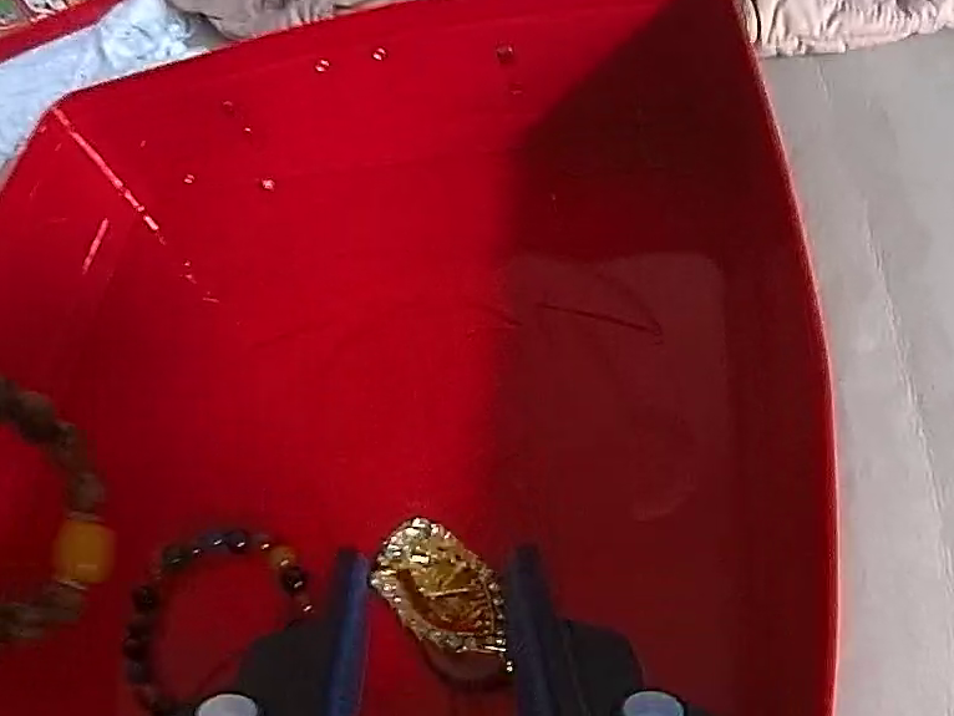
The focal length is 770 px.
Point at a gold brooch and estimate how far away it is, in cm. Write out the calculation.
Position in the image: (439, 588)
Endpoints: (416, 635), (482, 561)
Apparent span = sqrt((482 - 416)^2 + (635 - 561)^2) = 99 px
True span ≈ 1.8 cm
Depth = focal length * true span / apparent span = 770 * 1.8 / 99 = 14.0 cm
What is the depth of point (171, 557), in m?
0.217
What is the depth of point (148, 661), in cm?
20.5
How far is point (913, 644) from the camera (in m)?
0.149
